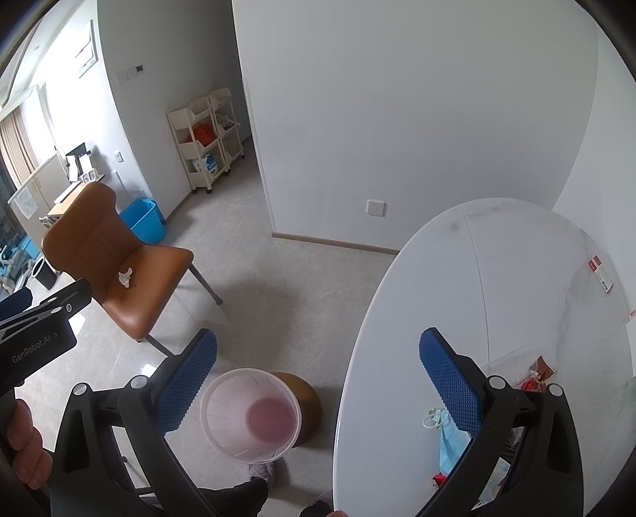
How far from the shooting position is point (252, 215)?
1.771 meters

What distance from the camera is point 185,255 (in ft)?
3.106

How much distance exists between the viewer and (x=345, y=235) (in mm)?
1450

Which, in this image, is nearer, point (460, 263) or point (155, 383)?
point (155, 383)

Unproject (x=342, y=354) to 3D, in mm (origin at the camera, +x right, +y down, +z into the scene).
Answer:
(118, 437, 1083)

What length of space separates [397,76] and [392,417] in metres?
1.035

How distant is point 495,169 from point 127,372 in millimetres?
2195

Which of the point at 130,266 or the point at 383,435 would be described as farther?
the point at 130,266

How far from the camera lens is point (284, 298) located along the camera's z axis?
1.300 meters

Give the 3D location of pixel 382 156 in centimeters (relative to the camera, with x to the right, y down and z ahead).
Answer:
(29.1, -46.5, 100.2)

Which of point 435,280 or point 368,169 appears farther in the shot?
point 368,169

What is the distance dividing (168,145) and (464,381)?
7.406 feet

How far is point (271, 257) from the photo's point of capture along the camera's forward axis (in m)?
1.490

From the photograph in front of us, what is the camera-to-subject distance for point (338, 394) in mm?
958

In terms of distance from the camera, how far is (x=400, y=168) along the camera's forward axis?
40.28 inches

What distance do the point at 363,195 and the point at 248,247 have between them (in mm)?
812

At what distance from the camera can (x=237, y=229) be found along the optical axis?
1680 millimetres

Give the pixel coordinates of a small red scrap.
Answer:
(439, 479)
